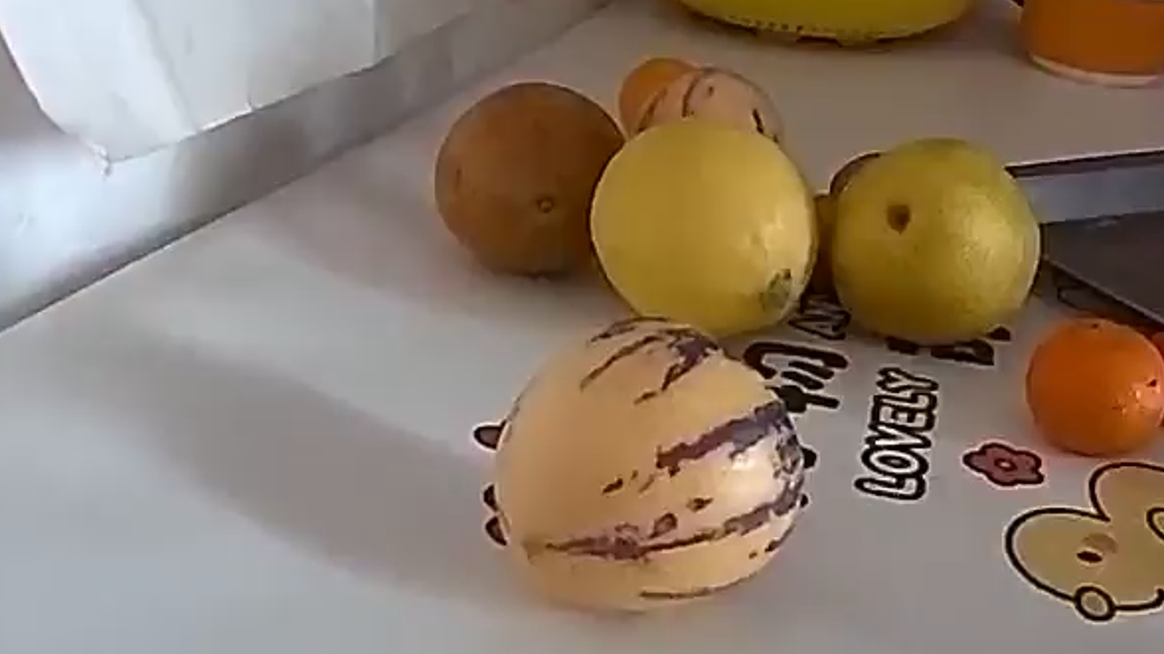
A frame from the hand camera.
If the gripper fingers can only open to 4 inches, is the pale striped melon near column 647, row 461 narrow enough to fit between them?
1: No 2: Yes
2

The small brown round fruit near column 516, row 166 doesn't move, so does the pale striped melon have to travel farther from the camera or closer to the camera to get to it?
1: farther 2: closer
1

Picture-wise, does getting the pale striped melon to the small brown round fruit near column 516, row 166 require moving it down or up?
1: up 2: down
1

